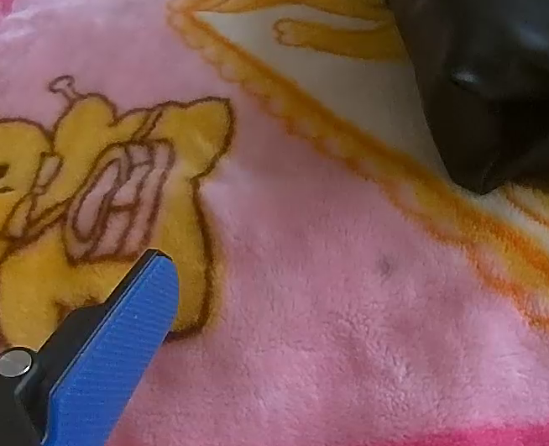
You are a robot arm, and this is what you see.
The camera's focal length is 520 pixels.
Question: In this image, which is closer: the spot at pixel 427,137 or the spot at pixel 284,1?
Answer: the spot at pixel 427,137

Question: I want to know how far the spot at pixel 387,146 is from the camera.
Answer: roughly 0.258 meters

Question: Depth reading at the spot at pixel 233,16?
Answer: roughly 0.362 meters

Question: How far does the spot at pixel 233,16 sit from the spot at pixel 284,1?
Answer: roughly 0.042 meters

Question: If I drew a straight line from the spot at pixel 478,82 to the spot at pixel 387,146, how long would it be?
Answer: roughly 0.074 meters

Question: How far from the camera would you say the spot at pixel 478,82 is?
Answer: roughly 0.190 meters

